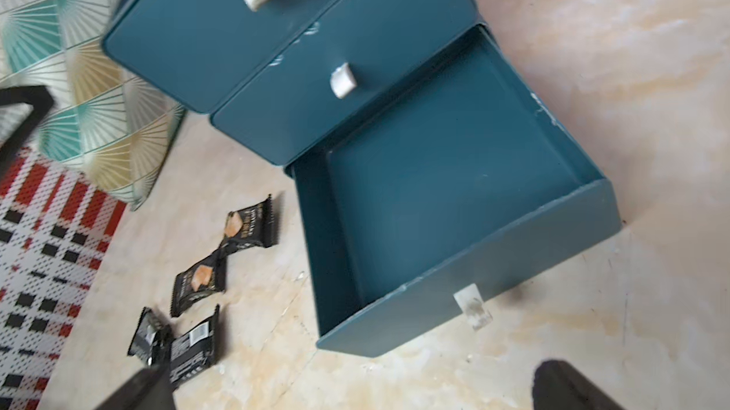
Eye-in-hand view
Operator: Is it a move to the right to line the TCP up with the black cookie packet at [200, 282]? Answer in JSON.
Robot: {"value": false}
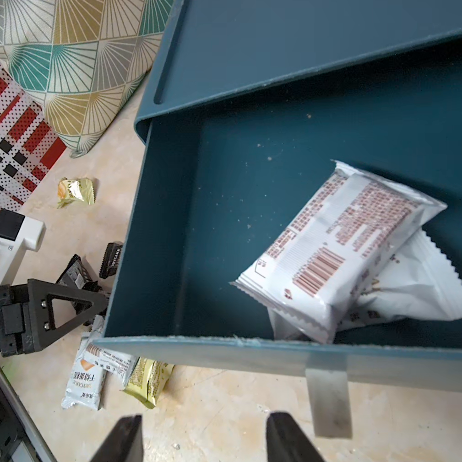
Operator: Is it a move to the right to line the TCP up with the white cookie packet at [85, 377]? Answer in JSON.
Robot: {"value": false}
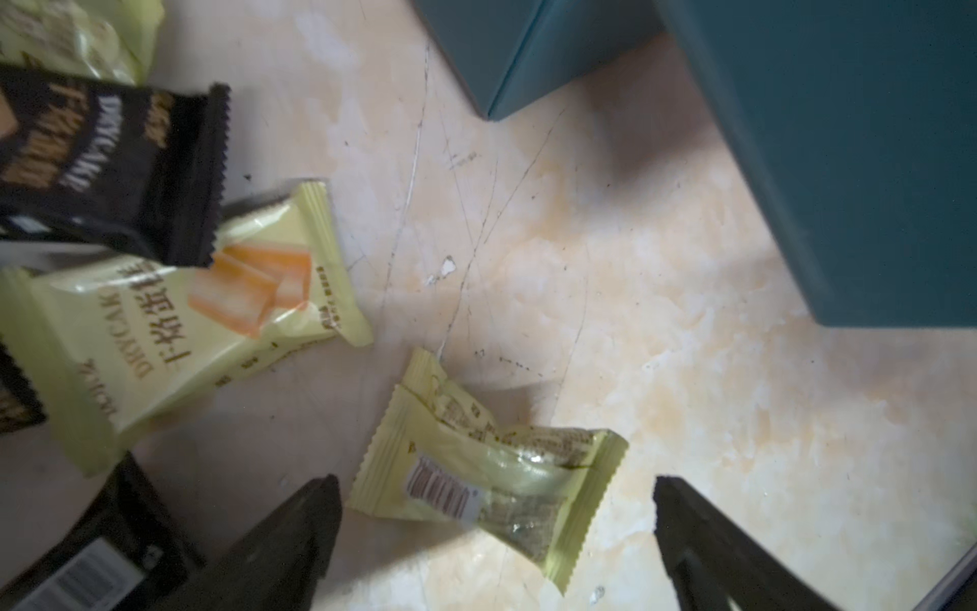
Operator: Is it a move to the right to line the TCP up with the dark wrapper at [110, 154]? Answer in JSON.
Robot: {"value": false}
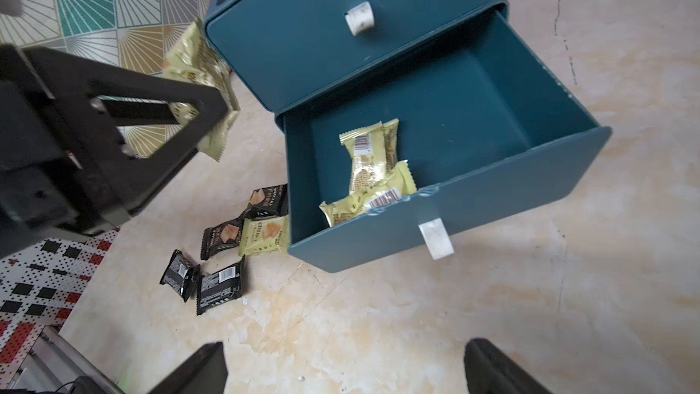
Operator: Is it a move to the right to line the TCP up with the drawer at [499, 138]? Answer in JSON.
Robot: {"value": true}
